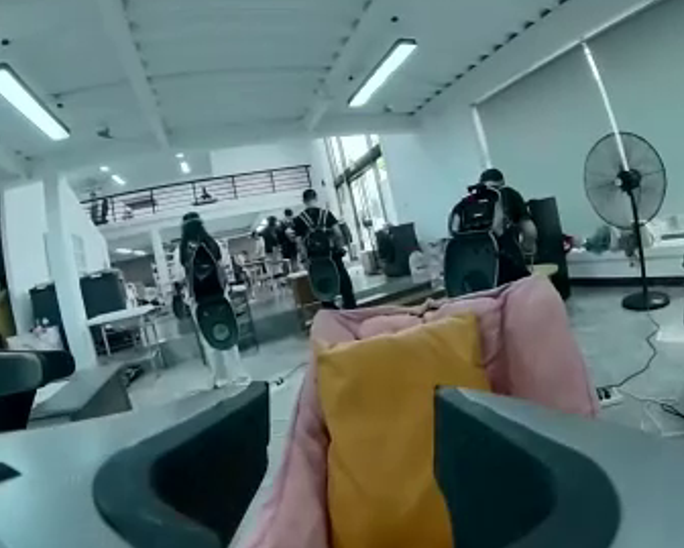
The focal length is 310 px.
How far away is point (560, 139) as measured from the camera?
9.313 ft

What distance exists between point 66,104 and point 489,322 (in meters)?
3.759

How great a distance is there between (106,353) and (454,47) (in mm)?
5548

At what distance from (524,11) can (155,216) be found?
6563mm

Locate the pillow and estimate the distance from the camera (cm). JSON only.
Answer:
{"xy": [381, 467], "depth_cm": 52.0}

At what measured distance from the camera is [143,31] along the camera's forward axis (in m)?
1.641

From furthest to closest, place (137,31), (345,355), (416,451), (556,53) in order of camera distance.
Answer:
(556,53)
(137,31)
(345,355)
(416,451)

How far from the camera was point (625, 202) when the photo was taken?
6.428ft

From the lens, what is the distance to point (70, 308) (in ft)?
9.861

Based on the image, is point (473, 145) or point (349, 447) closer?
point (349, 447)

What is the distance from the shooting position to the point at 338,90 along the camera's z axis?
10.379ft

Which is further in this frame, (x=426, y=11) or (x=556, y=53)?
(x=556, y=53)

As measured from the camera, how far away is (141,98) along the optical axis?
232.9 cm

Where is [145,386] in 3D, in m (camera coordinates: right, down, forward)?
(-2.034, 1.211, 2.848)

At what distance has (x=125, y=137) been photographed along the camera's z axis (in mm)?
3118

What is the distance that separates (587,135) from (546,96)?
2.228 ft

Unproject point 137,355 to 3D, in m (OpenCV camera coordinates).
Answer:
(-2.381, 1.003, 3.205)

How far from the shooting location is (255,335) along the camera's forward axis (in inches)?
155.63
